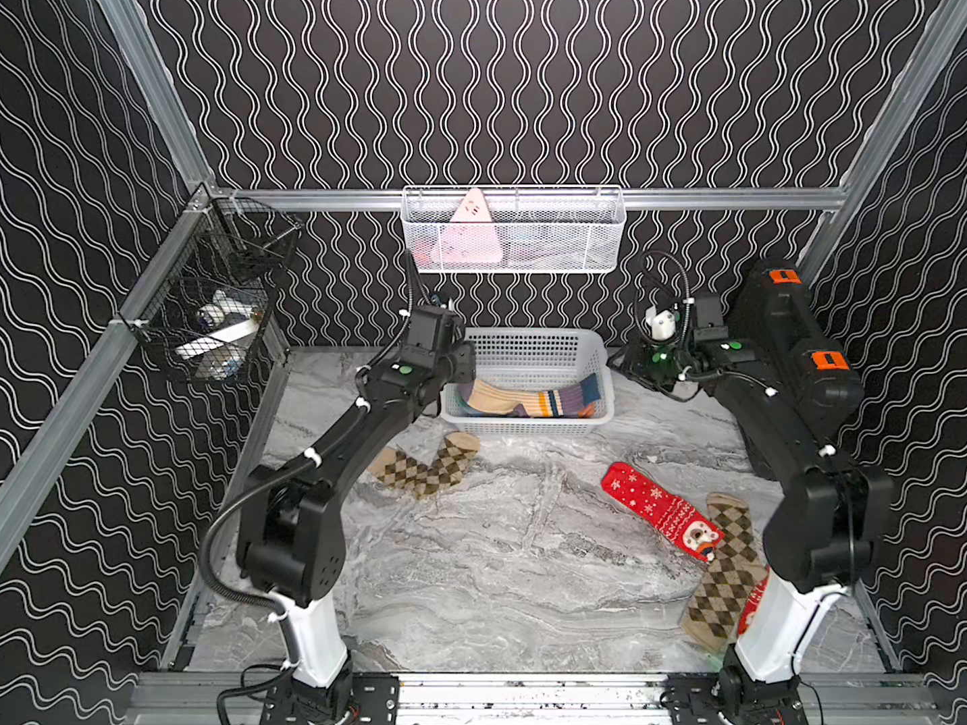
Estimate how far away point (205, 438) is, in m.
0.96
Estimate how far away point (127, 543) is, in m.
0.75
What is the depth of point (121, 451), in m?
0.74
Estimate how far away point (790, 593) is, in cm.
54.7
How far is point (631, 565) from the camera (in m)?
0.90
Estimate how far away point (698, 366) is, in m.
0.66
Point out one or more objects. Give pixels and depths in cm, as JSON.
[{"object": "pink triangular item", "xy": [471, 236], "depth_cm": 87.8}, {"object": "white items in black basket", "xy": [221, 347], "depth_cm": 74.4}, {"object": "aluminium base rail", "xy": [455, 703], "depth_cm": 77.2}]
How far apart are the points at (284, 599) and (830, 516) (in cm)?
56.0
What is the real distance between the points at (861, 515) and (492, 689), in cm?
57.0
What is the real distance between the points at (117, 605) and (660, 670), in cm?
82.2
